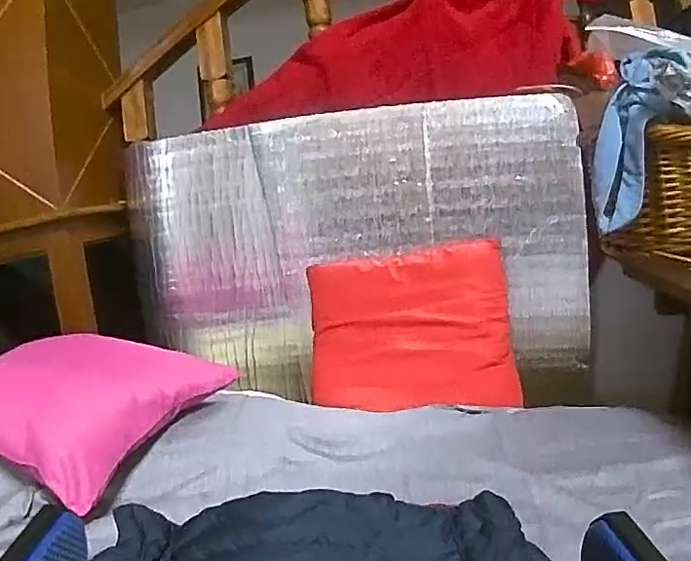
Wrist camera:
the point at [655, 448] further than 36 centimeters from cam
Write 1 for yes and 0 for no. 1
